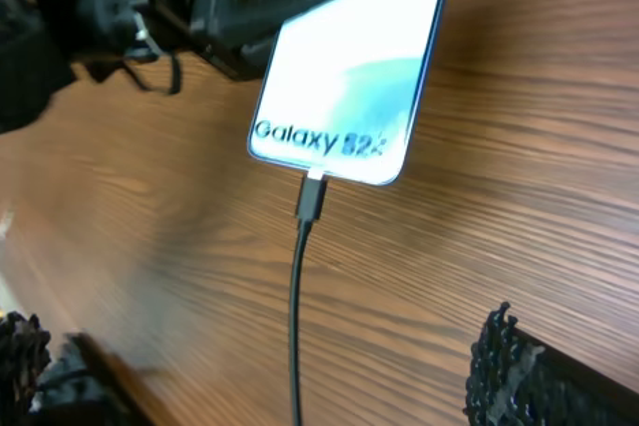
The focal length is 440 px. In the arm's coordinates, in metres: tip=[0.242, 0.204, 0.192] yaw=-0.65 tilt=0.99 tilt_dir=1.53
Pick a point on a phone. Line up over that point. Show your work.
Phone: at (344, 79)
Going straight down, the gripper lands at: (509, 334)
Gap right in the image ≈ -0.022 m
Gap up in the image ≈ 0.109 m
Image right, in the arm's axes = (cos(yaw), sin(yaw)) = (cos(-0.65), sin(-0.65)) = (0.796, -0.605)
Image up, in the arm's axes = (-sin(yaw), cos(yaw)) = (0.605, 0.796)
Move = gap right · image right + gap up · image up = -0.022 · (0.796, -0.605) + 0.109 · (0.605, 0.796) = (0.048, 0.100) m
New position = tip + move = (0.242, 0.204) + (0.048, 0.100) = (0.290, 0.304) m
Length of the move = √(0.048² + 0.100²) = 0.111 m
Lined up to begin with (within 0.02 m)? 0.111 ≥ 0.02, so no
